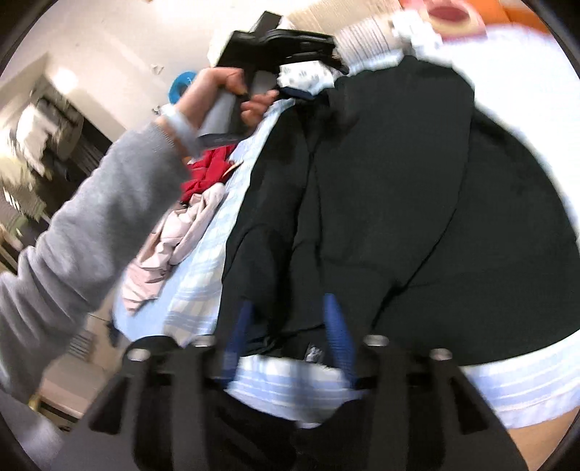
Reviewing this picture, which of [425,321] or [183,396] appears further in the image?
[425,321]

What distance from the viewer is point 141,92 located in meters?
1.183

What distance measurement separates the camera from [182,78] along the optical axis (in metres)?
1.199

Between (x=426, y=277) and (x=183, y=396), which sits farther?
(x=426, y=277)

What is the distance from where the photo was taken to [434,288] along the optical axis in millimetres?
124

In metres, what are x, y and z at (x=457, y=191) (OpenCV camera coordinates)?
(0.138, -0.039, 0.142)

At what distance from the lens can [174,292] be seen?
0.424 meters

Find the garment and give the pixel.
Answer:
[398,188]

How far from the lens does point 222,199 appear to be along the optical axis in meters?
0.541

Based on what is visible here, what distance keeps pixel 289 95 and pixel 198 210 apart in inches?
13.52

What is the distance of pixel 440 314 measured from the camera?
0.113 metres

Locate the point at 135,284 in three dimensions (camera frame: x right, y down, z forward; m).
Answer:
(-0.424, 0.126, 0.501)

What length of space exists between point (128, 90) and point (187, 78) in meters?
0.510

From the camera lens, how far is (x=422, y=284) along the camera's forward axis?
13.0 cm

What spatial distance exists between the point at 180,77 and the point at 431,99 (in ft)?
5.699

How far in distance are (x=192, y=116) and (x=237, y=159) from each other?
0.545m

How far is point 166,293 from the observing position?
17.55 inches

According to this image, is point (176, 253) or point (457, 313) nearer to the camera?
point (457, 313)
